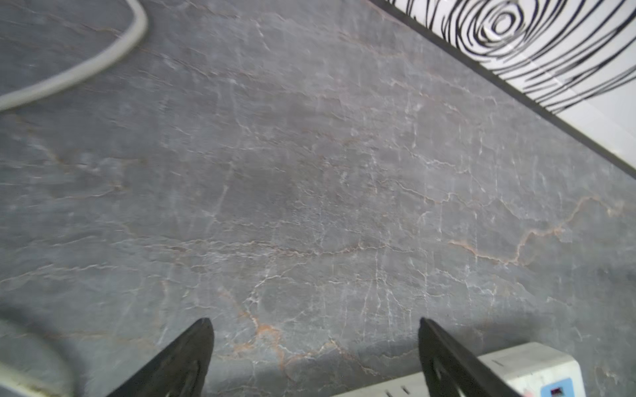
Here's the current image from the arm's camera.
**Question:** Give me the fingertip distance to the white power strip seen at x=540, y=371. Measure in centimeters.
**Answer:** 20.4

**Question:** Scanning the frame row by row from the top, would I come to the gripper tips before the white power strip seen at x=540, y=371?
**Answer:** yes

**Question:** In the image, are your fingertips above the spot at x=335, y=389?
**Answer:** yes

